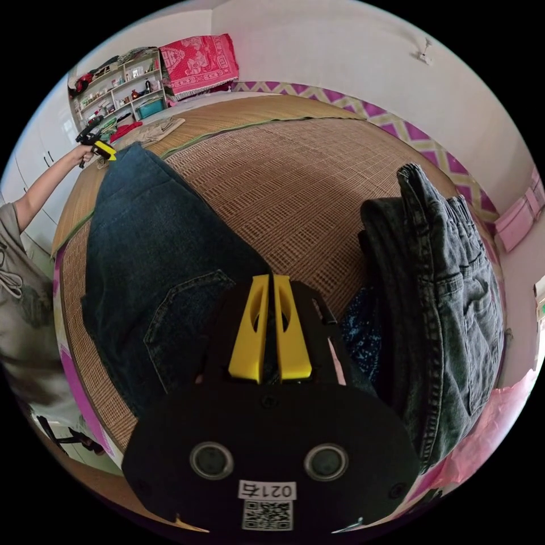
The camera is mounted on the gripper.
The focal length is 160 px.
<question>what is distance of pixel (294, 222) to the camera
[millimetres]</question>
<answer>293 mm</answer>
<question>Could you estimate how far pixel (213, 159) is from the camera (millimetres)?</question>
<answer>377 mm</answer>
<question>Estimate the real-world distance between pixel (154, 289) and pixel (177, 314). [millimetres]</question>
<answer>61 mm</answer>
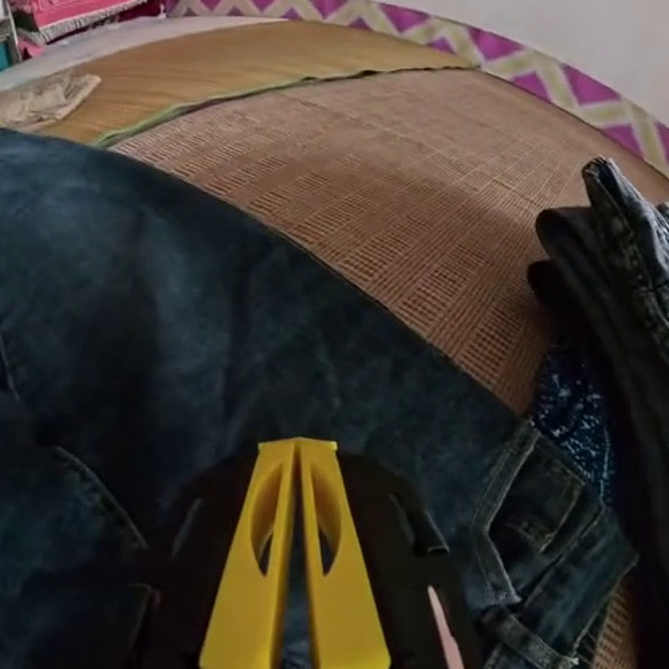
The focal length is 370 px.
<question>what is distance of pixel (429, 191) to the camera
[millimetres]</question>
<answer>548 mm</answer>
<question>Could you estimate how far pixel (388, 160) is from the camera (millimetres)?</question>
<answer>598 mm</answer>
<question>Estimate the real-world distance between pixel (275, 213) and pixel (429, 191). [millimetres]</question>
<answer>241 mm</answer>
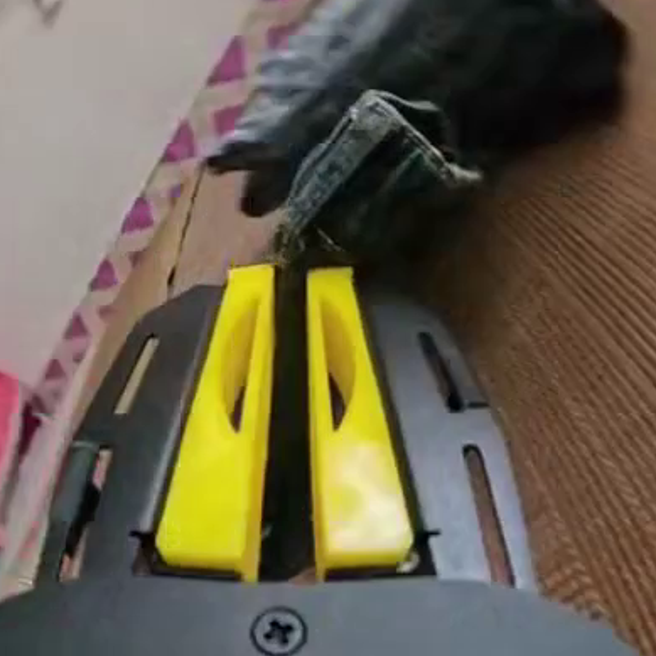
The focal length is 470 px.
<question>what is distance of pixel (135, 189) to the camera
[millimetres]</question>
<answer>2201 mm</answer>
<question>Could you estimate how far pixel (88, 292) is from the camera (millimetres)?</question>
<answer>2543 mm</answer>
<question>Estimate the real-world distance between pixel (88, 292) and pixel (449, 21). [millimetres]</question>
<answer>2690 mm</answer>
